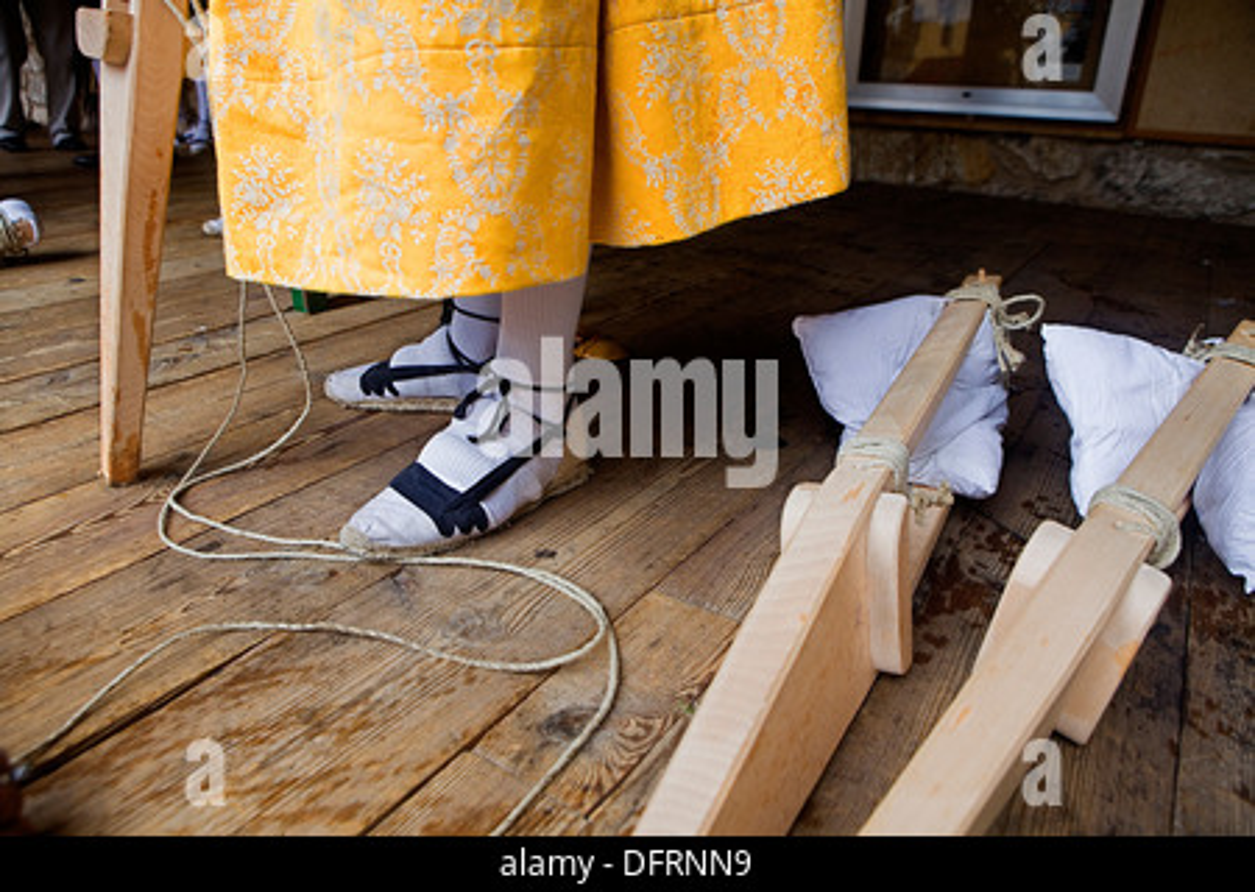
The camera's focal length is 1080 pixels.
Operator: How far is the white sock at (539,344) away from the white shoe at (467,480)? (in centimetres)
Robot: roughly 15.0cm
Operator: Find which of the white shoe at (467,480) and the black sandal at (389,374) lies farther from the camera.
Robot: the black sandal
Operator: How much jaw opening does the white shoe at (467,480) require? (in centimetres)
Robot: roughly 10.6cm
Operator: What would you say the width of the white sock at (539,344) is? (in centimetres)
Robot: roughly 7.3cm
